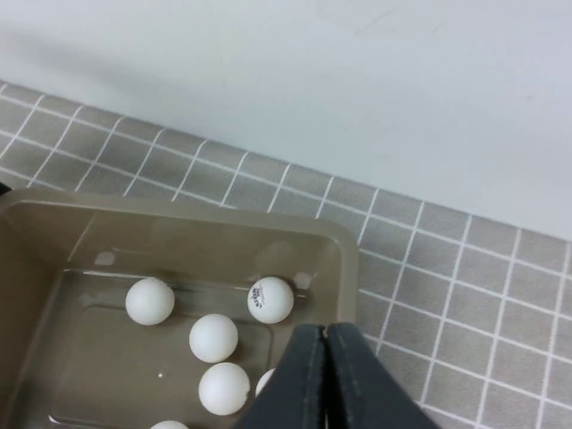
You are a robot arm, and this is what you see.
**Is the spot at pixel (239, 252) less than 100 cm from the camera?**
Yes.

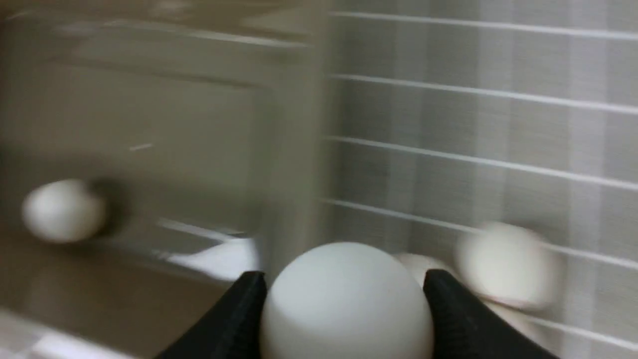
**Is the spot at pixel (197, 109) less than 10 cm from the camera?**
No.

